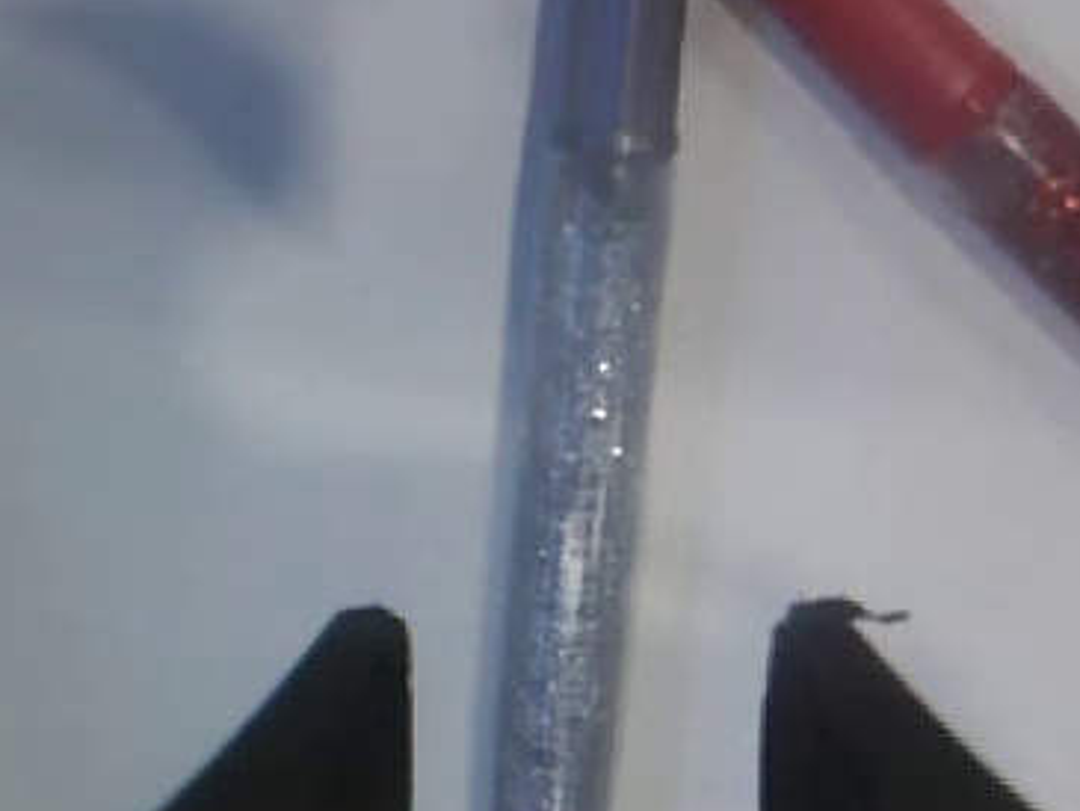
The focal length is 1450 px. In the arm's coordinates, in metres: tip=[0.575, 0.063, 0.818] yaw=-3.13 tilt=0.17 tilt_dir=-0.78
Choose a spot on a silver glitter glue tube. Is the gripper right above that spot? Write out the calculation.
Silver glitter glue tube: pixel (587, 406)
Spot straight below the gripper: (631, 506)
Offset right in the picture: about -0.005 m
Offset up in the picture: about 0.012 m
Picture right, in the arm's axes = (cos(yaw), sin(yaw)) = (cos(-3.13), sin(-3.13)) = (-1.000, -0.012)
Picture up, in the arm's axes = (-sin(yaw), cos(yaw)) = (0.012, -1.000)
Move = offset right * picture right + offset up * picture up = -0.005 * (-1.000, -0.012) + 0.012 * (0.012, -1.000) = (0.005, -0.012) m
Target = tip + move = (0.575, 0.063) + (0.005, -0.012) = (0.580, 0.051) m
Distance to move = sqrt(0.005^2 + (-0.012)^2) = 0.013 m
Lined up (within 0.02 m)? 0.013 < 0.02, so yes
